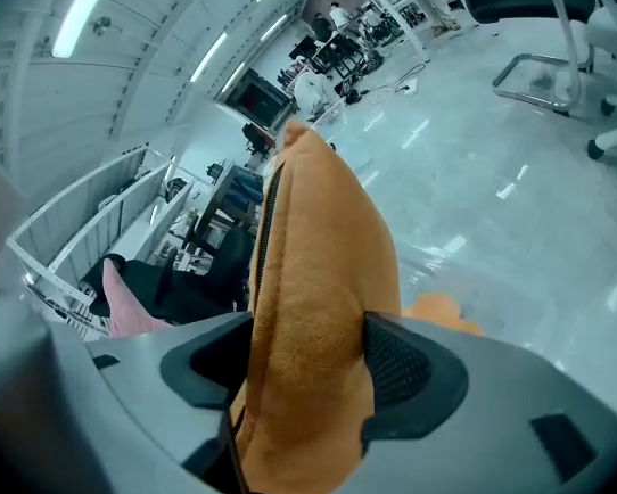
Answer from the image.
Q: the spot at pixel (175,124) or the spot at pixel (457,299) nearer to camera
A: the spot at pixel (457,299)
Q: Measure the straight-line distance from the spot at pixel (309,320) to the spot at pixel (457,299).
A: approx. 0.575 m
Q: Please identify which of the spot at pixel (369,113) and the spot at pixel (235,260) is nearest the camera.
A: the spot at pixel (235,260)
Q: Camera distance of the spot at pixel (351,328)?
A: approx. 0.086 m
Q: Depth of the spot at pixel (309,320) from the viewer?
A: approx. 0.079 m
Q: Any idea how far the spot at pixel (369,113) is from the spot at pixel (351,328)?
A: approx. 1.759 m
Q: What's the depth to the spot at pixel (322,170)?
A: approx. 0.095 m
